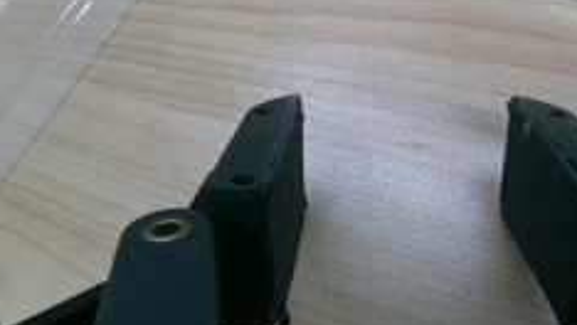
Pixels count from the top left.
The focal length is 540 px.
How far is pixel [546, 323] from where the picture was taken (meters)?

0.095 m

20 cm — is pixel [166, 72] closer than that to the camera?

yes

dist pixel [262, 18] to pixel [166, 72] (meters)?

0.028 m

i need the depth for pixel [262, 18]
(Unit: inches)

5.4 in

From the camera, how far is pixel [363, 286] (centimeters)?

10.4 cm

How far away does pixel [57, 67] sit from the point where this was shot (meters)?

0.141 m

